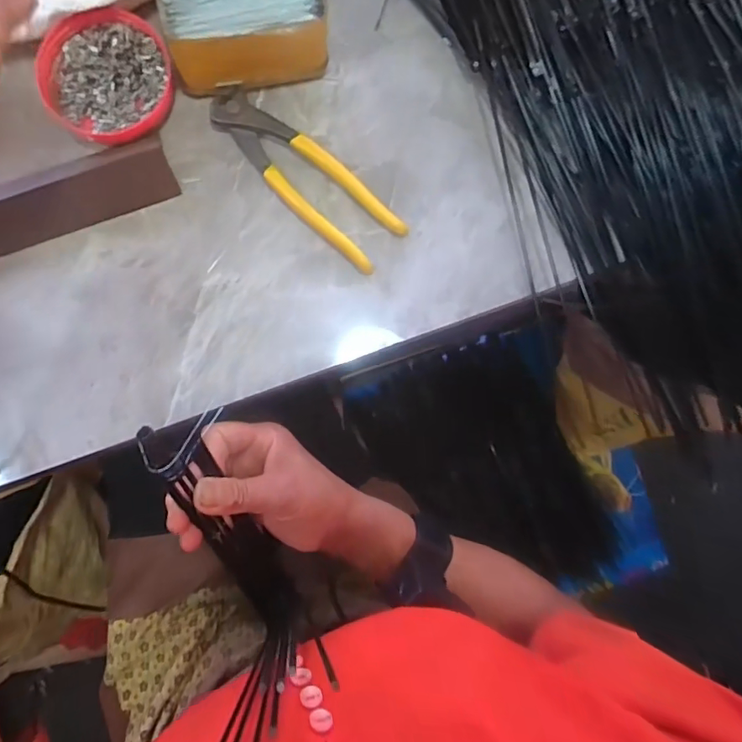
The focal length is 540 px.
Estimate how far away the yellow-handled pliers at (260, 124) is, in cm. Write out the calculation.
Opposite edges: (230, 86), (397, 236)
Physical size parallel to the image plane ≈ 16.4 cm
Size in pixels = sqrt((397 - 230)^2 + (236 - 86)^2) = 224 px
Depth = focal length * physical size / size in pixels = 540 * 16.4 / 224 = 39.5 cm
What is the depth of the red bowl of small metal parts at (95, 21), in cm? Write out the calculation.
Opposite edges: (35, 76), (173, 76)
Physical size parallel to the image plane ≈ 9.9 cm
Size in pixels = 173 - 35 = 138 px
Depth = focal length * physical size / size in pixels = 540 * 9.9 / 138 = 38.7 cm
